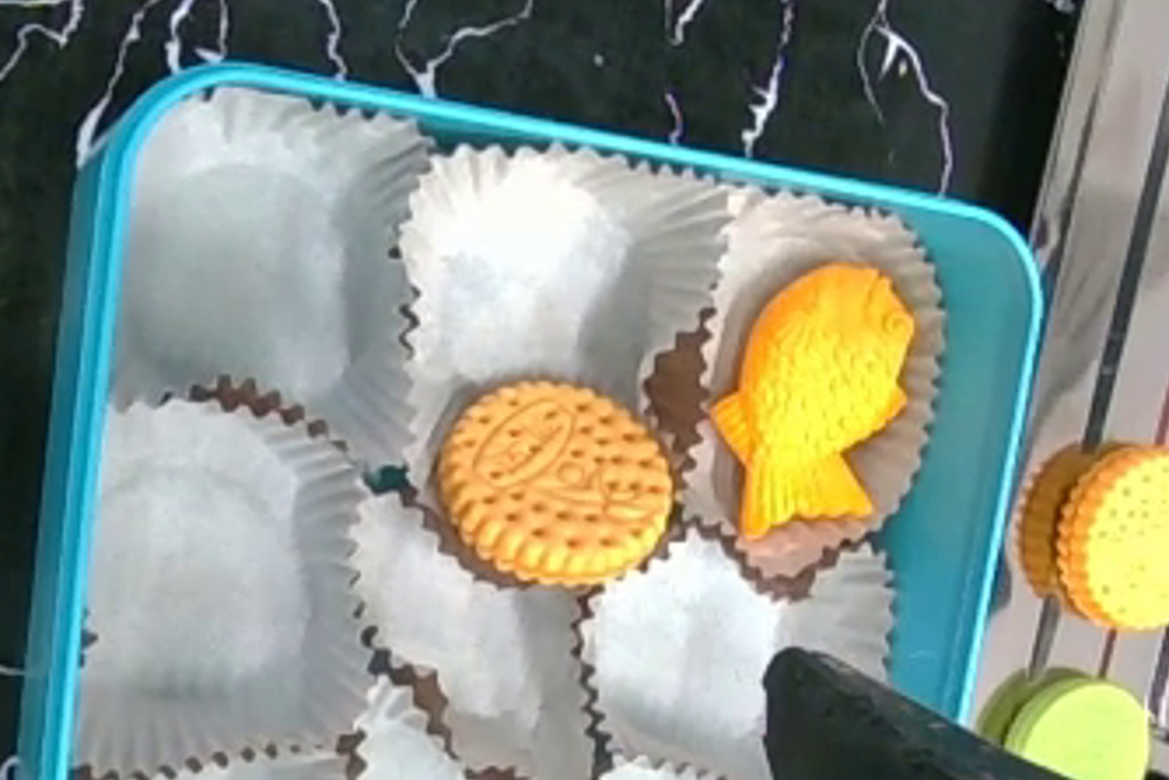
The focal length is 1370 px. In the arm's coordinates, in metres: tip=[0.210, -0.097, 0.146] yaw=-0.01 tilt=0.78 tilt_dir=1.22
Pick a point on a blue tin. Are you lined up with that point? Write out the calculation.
Blue tin: pixel (68, 701)
Where the gripper would land if lowered vertically: (181, 507)
Error right in the picture: about -0.027 m
Error up in the picture: about -0.024 m
Picture right, in the arm's axes = (cos(yaw), sin(yaw)) = (cos(-0.01), sin(-0.01)) = (1.000, -0.010)
Picture up, in the arm's axes = (-sin(yaw), cos(yaw)) = (0.010, 1.000)
Move = error right * picture right + error up * picture up = -0.027 * (1.000, -0.010) + (-0.024) * (0.010, 1.000) = (-0.027, -0.024) m
Goal = tip + move = (0.210, -0.097) + (-0.027, -0.024) = (0.183, -0.121) m
Distance to move = sqrt((-0.027)^2 + (-0.024)^2) = 0.036 m
Lined up (within 0.02 m)? 0.036 >= 0.02, so no
